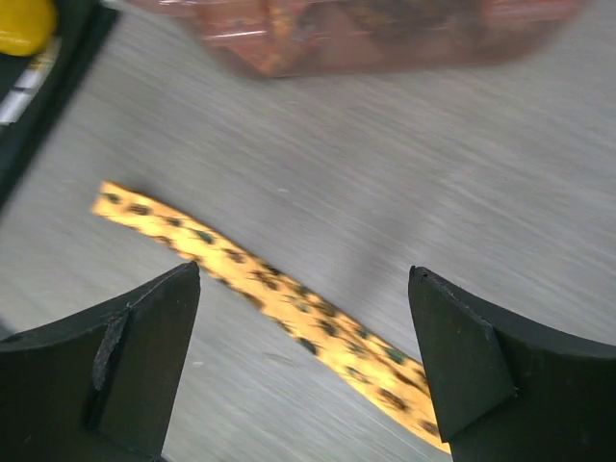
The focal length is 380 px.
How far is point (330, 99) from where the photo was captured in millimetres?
377

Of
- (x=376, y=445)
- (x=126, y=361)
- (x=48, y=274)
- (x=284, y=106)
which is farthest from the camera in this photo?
(x=48, y=274)

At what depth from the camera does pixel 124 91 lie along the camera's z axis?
41.7cm

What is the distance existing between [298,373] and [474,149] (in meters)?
0.269

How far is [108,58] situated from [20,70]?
106 millimetres

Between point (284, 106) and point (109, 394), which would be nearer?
point (109, 394)

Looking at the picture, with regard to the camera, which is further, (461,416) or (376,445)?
(376,445)

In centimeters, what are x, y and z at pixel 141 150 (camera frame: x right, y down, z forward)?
(-18.3, -8.7, 40.7)

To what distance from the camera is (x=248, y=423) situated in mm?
362

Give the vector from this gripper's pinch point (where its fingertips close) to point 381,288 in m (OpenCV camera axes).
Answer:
(0.070, 0.036, 0.204)

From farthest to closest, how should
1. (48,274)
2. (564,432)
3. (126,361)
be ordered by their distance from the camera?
(48,274) → (126,361) → (564,432)

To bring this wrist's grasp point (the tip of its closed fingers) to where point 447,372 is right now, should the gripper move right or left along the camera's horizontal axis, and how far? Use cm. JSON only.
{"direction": "right", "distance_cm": 4.3}

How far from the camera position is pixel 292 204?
374 millimetres

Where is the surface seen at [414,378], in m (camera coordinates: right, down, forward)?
(0.094, 0.133, 0.336)

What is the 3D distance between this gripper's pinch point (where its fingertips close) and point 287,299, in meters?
0.212

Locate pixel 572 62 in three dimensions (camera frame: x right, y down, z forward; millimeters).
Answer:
(242, -155, 343)

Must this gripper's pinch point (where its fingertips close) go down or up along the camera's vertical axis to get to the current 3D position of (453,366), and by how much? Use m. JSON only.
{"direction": "down", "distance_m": 0.020}

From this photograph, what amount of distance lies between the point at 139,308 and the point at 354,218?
0.923 feet

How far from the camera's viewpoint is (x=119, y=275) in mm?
399

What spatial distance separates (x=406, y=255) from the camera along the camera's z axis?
35.2cm

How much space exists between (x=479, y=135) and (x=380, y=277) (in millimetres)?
163

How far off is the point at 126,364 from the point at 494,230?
0.331 meters

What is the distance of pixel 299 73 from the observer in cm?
38.0

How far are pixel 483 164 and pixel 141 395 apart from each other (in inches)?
13.39

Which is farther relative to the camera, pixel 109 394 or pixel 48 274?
pixel 48 274

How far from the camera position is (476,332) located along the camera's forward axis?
90 millimetres

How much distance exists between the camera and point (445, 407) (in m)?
0.111
